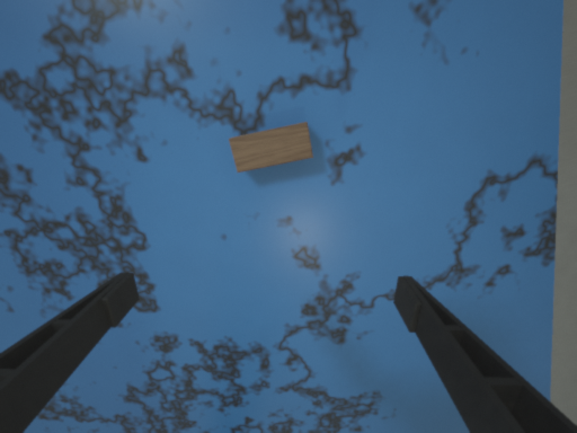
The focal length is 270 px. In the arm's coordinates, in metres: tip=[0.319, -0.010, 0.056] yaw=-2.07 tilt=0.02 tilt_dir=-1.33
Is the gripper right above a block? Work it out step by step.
Block: pixel (272, 147)
Where the gripper would land: (277, 196)
Error right in the image ≈ -0.003 m
Error up in the image ≈ 0.044 m
Image right, in the arm's axes = (cos(yaw), sin(yaw)) = (cos(-2.07), sin(-2.07)) = (-0.479, -0.878)
Image up, in the arm's axes = (-sin(yaw), cos(yaw)) = (0.878, -0.479)
Move = error right × image right + error up × image up = -0.003 × (-0.479, -0.878) + 0.044 × (0.878, -0.479) = (0.040, -0.018) m
Goal = tip + move = (0.319, -0.010) + (0.040, -0.018) = (0.359, -0.028) m
Length of the move = √(0.040² + (-0.018)²) = 0.044 m
Lined up (within 0.02 m)? 0.044 ≥ 0.02, so no
